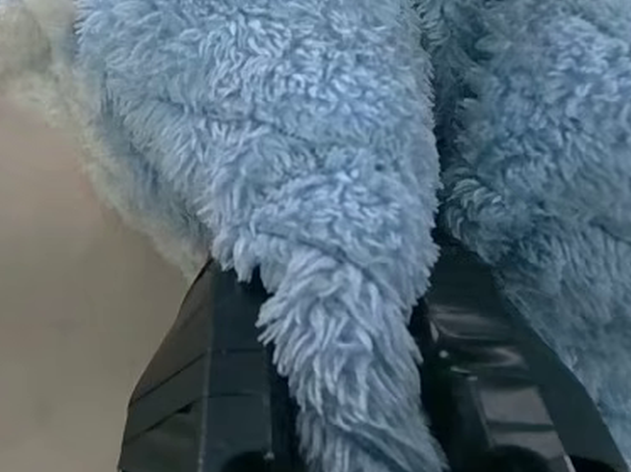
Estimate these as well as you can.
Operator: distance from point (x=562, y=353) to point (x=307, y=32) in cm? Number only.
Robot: 4.8
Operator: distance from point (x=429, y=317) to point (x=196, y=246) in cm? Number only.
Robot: 3.9
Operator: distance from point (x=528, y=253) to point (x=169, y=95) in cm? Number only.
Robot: 4.6
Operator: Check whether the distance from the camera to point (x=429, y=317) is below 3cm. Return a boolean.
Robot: false
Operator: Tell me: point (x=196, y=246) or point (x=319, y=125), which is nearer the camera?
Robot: point (x=319, y=125)
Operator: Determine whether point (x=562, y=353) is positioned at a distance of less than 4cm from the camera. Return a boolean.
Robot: false
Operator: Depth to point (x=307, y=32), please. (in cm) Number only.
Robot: 7.4
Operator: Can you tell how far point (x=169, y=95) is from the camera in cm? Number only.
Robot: 7.6
